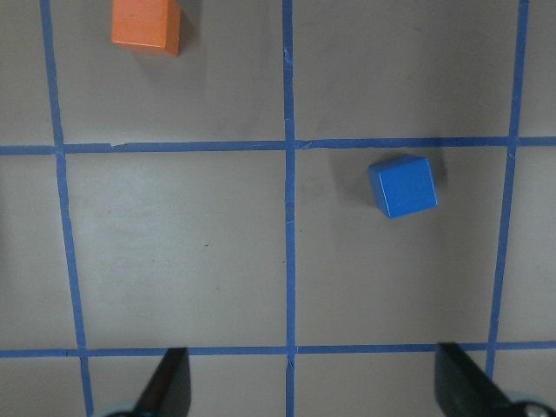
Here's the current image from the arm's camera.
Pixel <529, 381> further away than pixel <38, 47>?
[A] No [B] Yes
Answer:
B
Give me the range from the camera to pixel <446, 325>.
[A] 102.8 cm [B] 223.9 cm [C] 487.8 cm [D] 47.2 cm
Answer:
D
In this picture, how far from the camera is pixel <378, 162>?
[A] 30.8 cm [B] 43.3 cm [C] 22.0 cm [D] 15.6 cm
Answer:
B
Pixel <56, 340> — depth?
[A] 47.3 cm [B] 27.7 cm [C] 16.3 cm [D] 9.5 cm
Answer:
A
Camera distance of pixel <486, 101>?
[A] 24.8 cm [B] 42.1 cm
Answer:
B
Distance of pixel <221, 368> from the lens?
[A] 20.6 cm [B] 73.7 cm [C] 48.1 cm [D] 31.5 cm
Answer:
C
